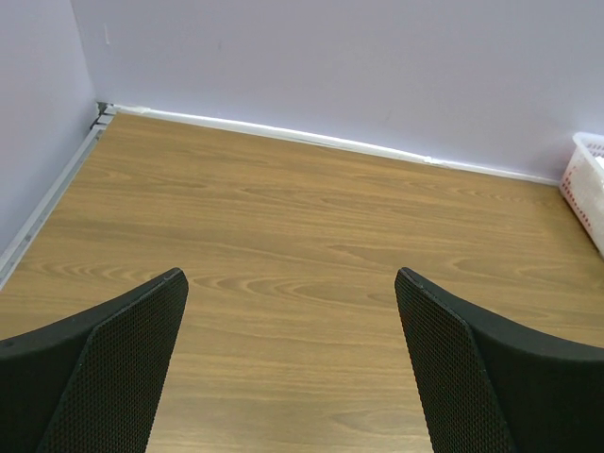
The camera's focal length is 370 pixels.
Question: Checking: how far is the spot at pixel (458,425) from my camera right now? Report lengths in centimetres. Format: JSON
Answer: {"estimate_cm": 9.2}

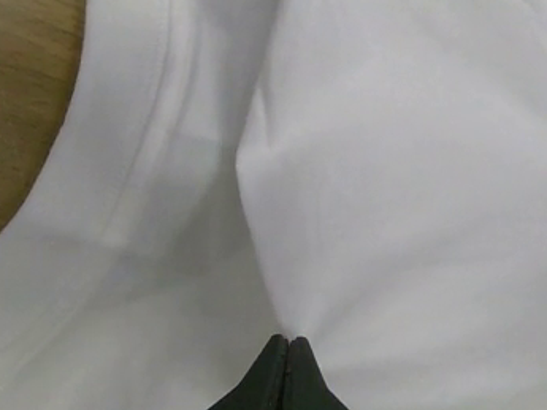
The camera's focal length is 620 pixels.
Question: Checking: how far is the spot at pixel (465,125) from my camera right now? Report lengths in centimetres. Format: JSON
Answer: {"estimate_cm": 20.5}

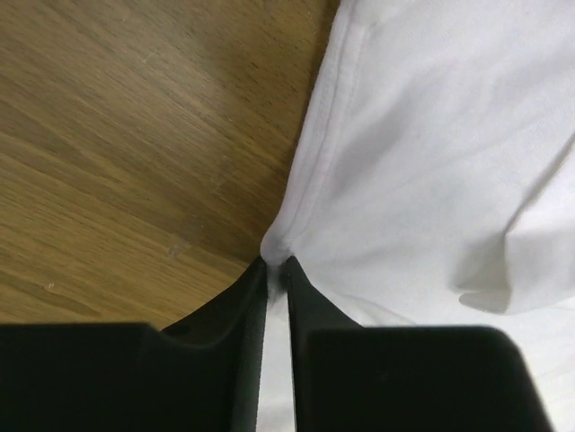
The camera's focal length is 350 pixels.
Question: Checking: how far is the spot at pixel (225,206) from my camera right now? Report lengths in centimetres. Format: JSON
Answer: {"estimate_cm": 13.7}

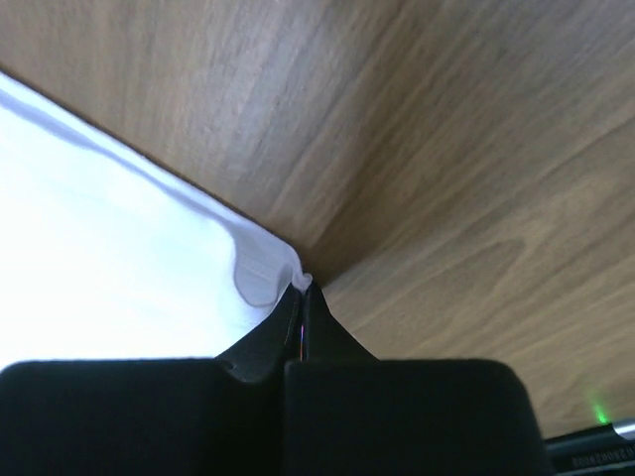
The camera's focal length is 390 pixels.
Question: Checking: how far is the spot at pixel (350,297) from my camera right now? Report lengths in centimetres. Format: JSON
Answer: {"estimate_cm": 15.3}

